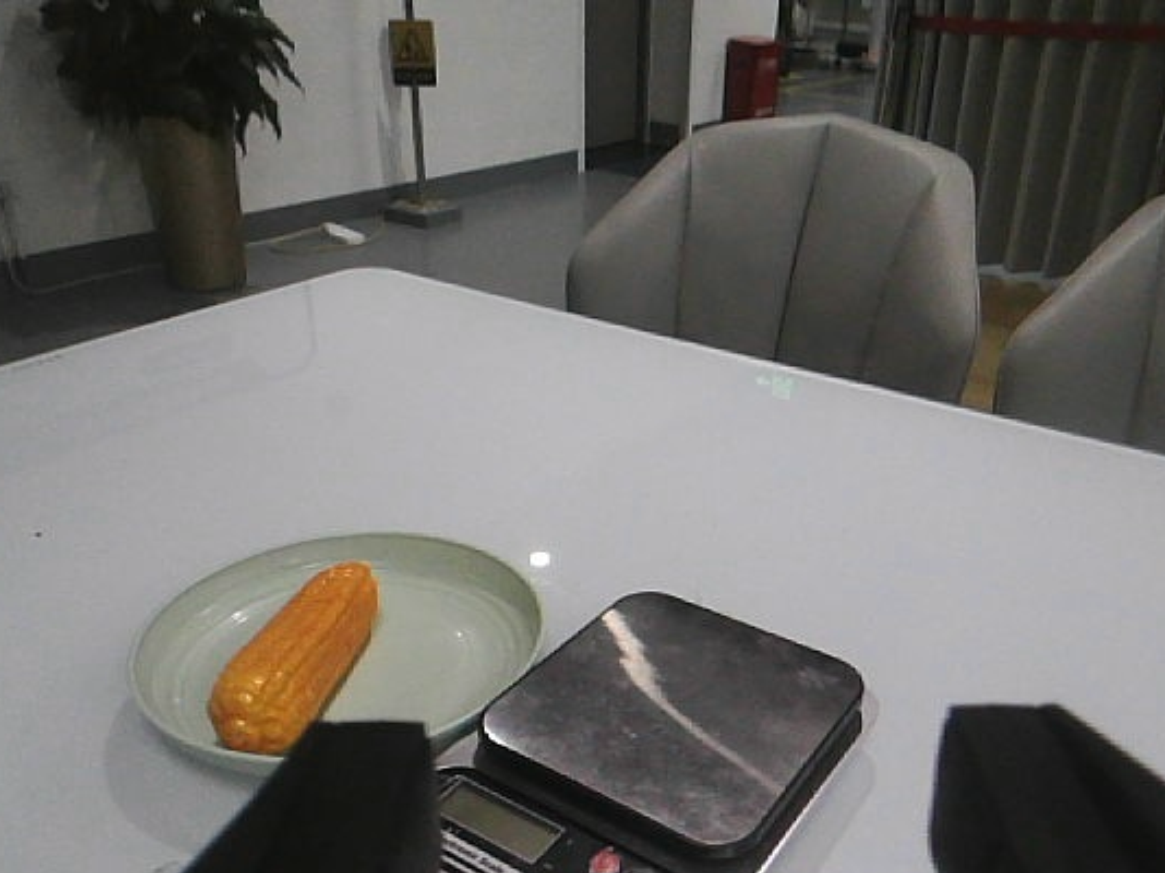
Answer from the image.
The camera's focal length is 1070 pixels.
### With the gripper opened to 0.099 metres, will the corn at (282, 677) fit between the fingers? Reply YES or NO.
YES

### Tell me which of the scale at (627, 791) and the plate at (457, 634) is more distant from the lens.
The plate.

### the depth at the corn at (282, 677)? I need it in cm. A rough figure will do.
Somewhere near 48 centimetres.

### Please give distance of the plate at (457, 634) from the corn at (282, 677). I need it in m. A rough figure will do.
Estimated: 0.11 metres.

